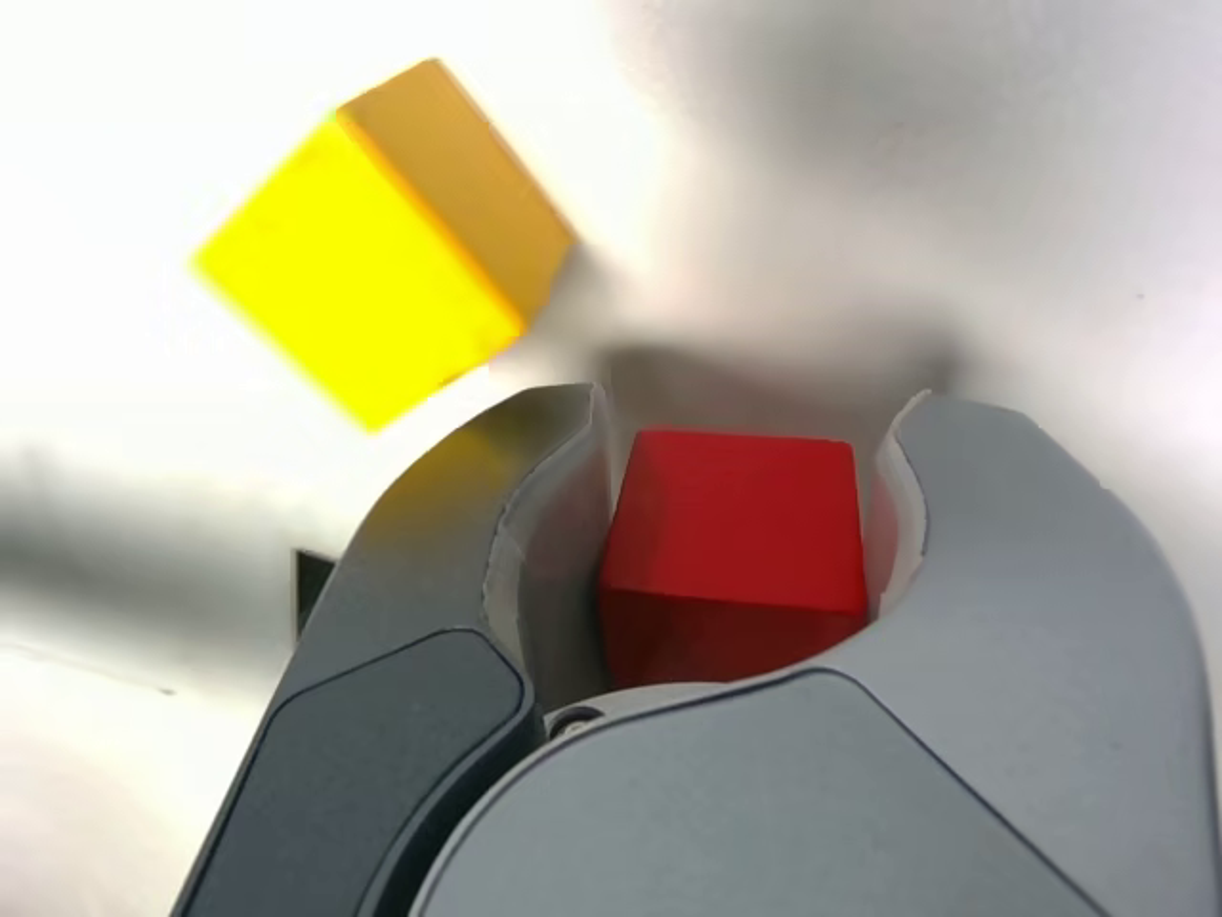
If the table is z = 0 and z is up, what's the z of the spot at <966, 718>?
10.3 cm
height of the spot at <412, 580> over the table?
8.8 cm
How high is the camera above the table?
14.0 cm
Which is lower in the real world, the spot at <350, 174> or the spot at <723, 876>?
The spot at <350, 174>
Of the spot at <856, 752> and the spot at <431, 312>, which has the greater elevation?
The spot at <856, 752>
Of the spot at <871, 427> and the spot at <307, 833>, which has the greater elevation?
The spot at <307, 833>
